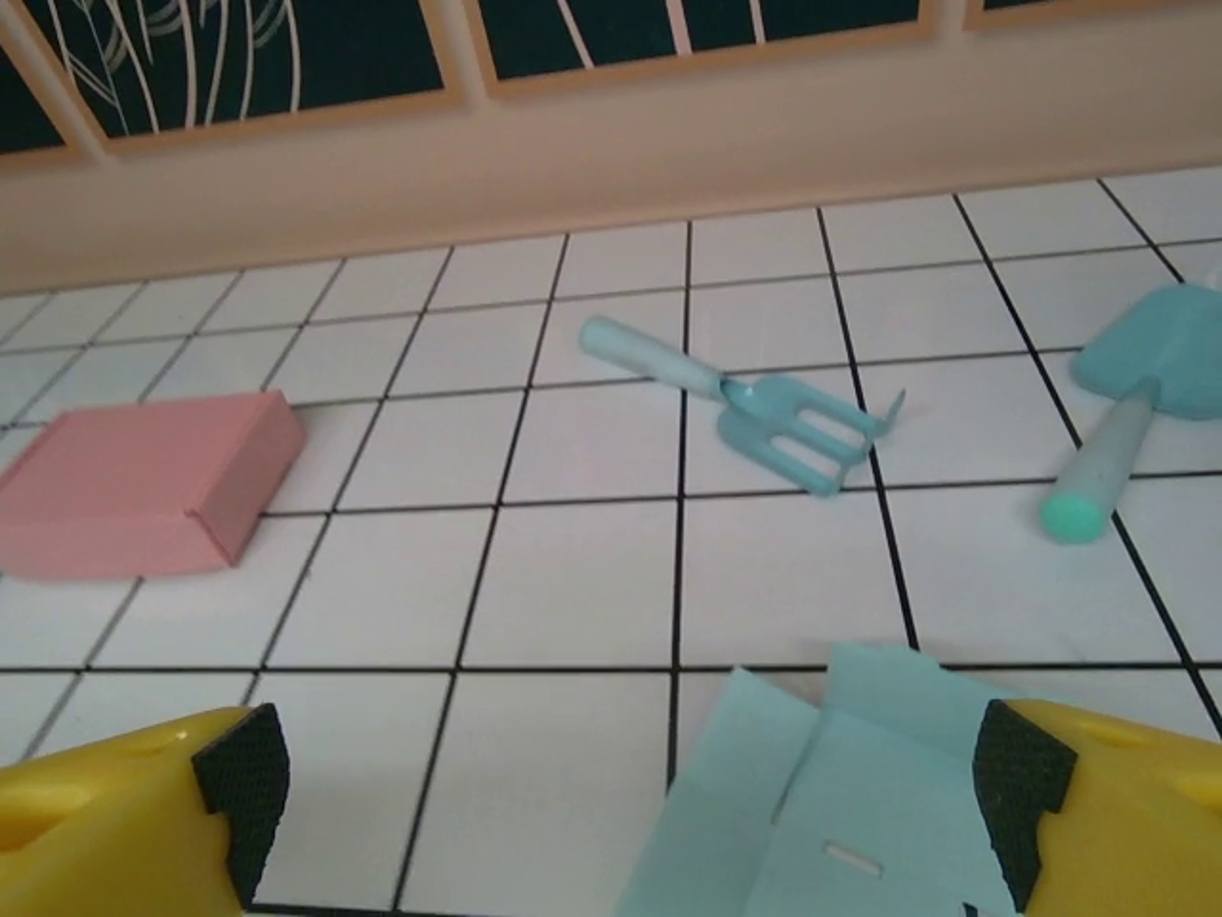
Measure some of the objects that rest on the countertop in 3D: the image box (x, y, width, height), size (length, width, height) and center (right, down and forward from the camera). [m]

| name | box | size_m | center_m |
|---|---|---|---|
| blue garden hand fork | [579, 317, 326, 180] | [0.192, 0.061, 0.022] | [0.061, -0.041, 0.436] |

